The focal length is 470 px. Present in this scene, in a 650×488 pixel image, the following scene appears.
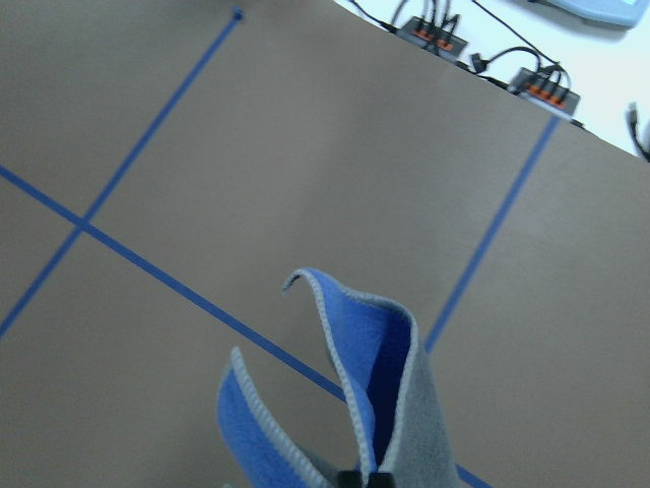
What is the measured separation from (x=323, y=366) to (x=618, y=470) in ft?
0.971

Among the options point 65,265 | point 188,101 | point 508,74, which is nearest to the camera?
point 65,265

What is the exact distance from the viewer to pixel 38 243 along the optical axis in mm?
533

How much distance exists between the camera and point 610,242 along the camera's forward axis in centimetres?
50.6

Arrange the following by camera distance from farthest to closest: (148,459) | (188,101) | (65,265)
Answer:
(188,101)
(65,265)
(148,459)

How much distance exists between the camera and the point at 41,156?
0.565 metres

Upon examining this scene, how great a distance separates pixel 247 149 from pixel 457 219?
25.6 cm

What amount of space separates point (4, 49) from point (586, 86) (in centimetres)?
77.3

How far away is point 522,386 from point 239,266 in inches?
12.50

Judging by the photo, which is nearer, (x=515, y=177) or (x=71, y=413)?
(x=71, y=413)

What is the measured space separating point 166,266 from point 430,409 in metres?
0.392

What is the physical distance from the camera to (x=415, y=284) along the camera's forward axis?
0.502 metres

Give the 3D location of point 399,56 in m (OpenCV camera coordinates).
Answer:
(0.091, -0.231, 0.583)

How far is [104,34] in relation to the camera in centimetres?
61.2

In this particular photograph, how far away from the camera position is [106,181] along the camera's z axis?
0.552m

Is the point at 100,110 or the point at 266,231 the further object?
the point at 100,110

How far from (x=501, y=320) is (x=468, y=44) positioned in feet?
1.265

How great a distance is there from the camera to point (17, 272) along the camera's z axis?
1.719 feet

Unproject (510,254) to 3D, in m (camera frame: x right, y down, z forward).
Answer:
(0.198, 0.013, 0.506)

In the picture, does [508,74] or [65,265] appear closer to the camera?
[65,265]

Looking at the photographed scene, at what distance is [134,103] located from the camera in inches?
22.85

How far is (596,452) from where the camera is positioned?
448mm

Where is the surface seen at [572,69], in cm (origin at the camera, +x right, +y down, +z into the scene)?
(33.6, -23.6, 64.0)
